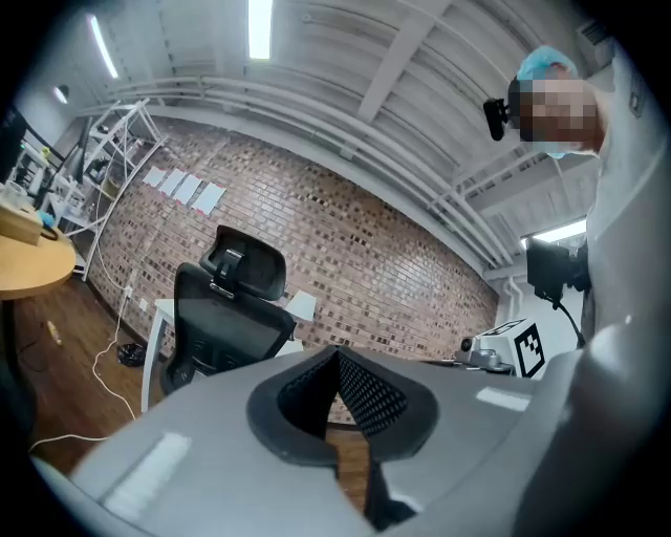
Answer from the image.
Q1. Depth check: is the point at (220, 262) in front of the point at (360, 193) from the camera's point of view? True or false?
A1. true

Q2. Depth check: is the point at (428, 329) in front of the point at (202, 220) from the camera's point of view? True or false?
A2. false

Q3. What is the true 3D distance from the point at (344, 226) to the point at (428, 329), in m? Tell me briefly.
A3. The distance is about 1.46 m.

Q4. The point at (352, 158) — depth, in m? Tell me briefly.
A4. Roughly 1.62 m from the viewpoint.

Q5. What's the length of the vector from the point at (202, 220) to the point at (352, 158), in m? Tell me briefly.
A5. ~1.68 m

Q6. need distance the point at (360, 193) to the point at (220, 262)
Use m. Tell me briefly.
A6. ~1.52 m

